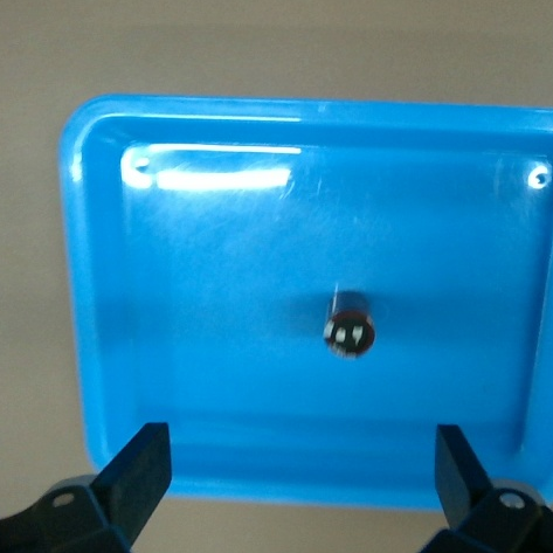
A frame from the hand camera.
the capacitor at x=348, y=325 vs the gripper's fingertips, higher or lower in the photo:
higher
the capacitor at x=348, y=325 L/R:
right
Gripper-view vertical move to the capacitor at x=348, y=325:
up
